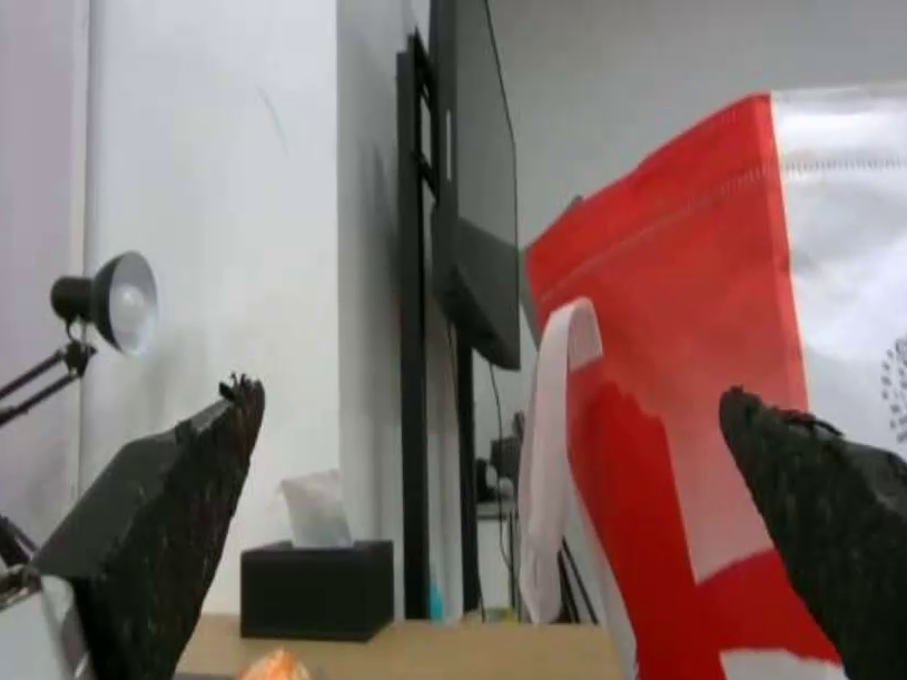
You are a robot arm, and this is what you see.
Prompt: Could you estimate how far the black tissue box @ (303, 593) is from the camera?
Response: 77.8 cm

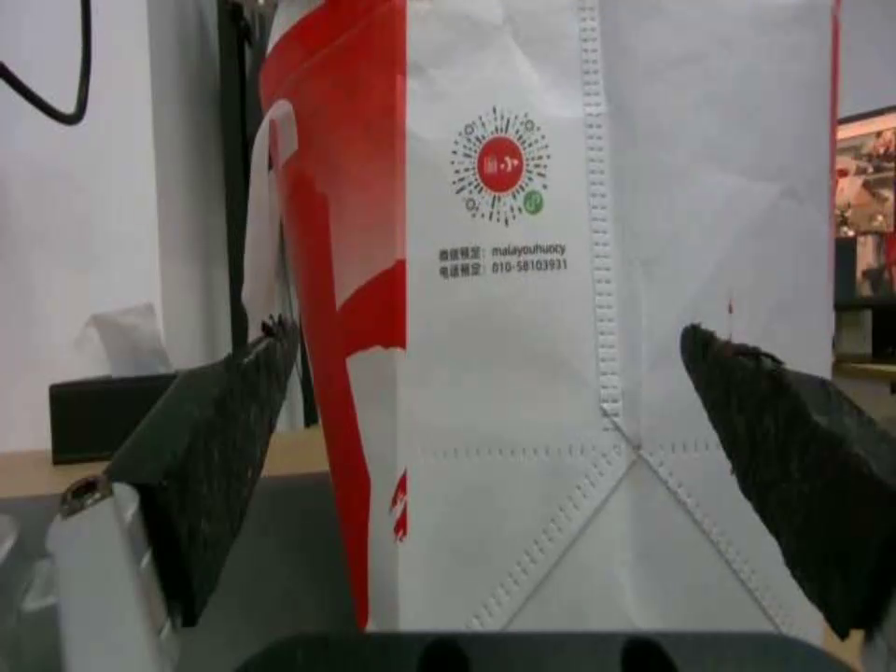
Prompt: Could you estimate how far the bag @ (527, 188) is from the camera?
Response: 20.8 cm

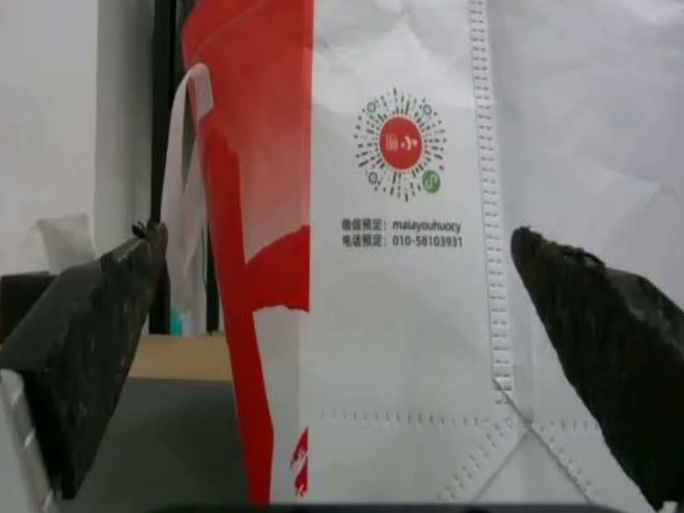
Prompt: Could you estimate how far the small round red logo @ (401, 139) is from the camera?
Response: 20.4 cm

